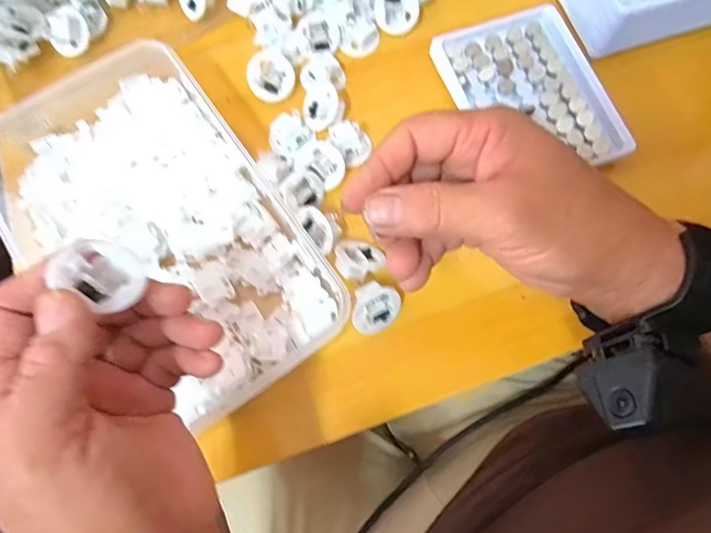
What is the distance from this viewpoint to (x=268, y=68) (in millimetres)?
354

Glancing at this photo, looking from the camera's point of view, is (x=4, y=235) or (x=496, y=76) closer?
(x=4, y=235)

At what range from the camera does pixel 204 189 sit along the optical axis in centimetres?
32.4

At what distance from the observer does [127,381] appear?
205 mm

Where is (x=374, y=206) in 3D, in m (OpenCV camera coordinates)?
(0.008, -0.026, 0.208)

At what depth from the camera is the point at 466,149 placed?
211 millimetres

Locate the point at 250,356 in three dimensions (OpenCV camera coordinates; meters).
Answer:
(-0.063, 0.054, 0.294)

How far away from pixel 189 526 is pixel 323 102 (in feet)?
0.89

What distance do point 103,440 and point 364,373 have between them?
0.575ft

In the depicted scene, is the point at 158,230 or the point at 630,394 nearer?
the point at 630,394

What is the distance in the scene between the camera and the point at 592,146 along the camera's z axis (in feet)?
1.07

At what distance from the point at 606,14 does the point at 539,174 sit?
224 mm

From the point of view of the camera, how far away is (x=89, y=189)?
323mm

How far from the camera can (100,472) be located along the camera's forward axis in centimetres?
15.1

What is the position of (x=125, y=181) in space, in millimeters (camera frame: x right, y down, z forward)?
(-151, -56, 324)

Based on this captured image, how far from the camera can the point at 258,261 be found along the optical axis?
0.31 m

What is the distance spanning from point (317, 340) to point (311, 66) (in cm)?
20.2

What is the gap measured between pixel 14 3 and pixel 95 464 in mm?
377

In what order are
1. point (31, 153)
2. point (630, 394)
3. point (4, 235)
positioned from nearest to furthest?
point (630, 394)
point (4, 235)
point (31, 153)

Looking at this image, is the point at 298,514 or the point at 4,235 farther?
the point at 298,514

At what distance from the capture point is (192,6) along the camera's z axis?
372 millimetres

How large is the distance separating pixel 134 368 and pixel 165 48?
0.22m

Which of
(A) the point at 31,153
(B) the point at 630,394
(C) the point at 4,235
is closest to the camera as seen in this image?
(B) the point at 630,394
